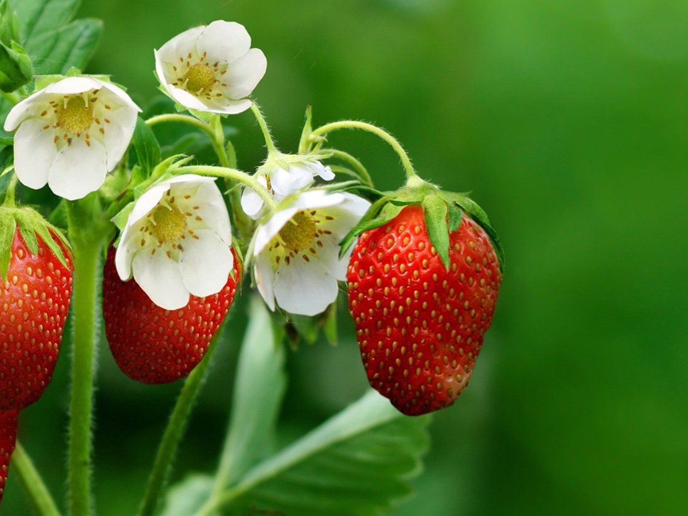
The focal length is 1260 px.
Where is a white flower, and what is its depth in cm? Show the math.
Position in the image: (71, 134)
Opposite edges: (16, 171), (128, 96)
Size in pixels = sqrt((128 - 16)^2 + (171 - 96)^2) = 135 px
Physical size ≈ 2.2 cm
Depth = focal length * physical size / size in pixels = 1260 * 2.2 / 135 = 20.5 cm
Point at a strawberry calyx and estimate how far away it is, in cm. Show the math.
Position in the image: (434, 215)
Opposite edges: (366, 212), (490, 222)
Size in pixels = sqrt((490 - 366)^2 + (222 - 212)^2) = 124 px
Physical size ≈ 2.1 cm
Depth = focal length * physical size / size in pixels = 1260 * 2.1 / 124 = 21.3 cm
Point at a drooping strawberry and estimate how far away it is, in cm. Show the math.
Position in the image: (423, 300)
Opposite edges: (407, 414), (439, 193)
Size in pixels = sqrt((439 - 407)^2 + (414 - 193)^2) = 223 px
Physical size ≈ 3.8 cm
Depth = focal length * physical size / size in pixels = 1260 * 3.8 / 223 = 21.5 cm
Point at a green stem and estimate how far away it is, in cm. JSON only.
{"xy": [43, 505], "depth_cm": 25.8}
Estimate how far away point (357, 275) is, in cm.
21.7
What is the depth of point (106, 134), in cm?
21.2
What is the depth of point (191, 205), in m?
0.212
